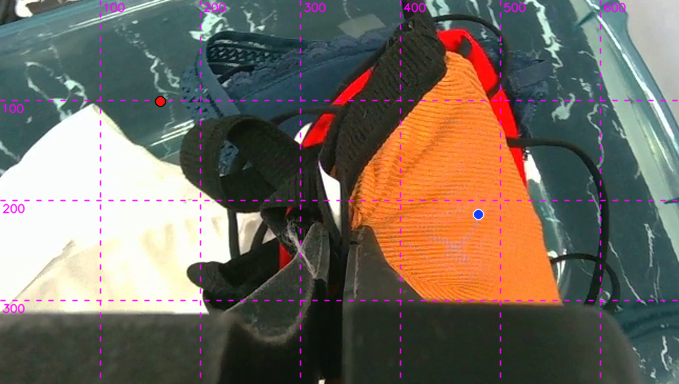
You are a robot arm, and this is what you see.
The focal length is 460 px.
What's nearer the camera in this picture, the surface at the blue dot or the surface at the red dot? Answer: surface at the blue dot
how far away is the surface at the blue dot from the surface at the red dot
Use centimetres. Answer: 20.1
